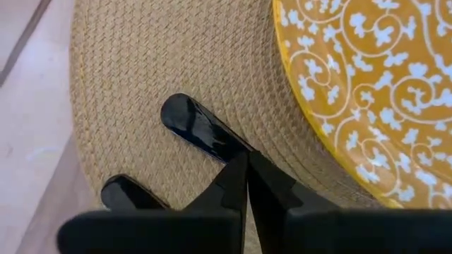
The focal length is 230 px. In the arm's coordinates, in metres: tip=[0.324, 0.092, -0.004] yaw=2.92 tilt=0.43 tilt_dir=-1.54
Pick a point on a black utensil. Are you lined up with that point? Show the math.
Black utensil: at (198, 128)
Going straight down, the gripper lands at: (246, 166)
Offset right in the picture ≈ -0.022 m
Offset up in the picture ≈ 0.018 m
Picture right, in the arm's axes = (cos(yaw), sin(yaw)) = (cos(2.92), sin(2.92)) = (-0.976, 0.220)
Picture up, in the arm's axes = (-sin(yaw), cos(yaw)) = (-0.220, -0.976)
Move = offset right × picture right + offset up × picture up = -0.022 × (-0.976, 0.220) + 0.018 × (-0.220, -0.976) = (0.018, -0.022) m
Target = tip + move = (0.324, 0.092) + (0.018, -0.022) = (0.342, 0.070) m
Length of the move = √(0.018² + (-0.022)²) = 0.028 m
Lined up (within 0.02 m)? 0.028 ≥ 0.02, so no
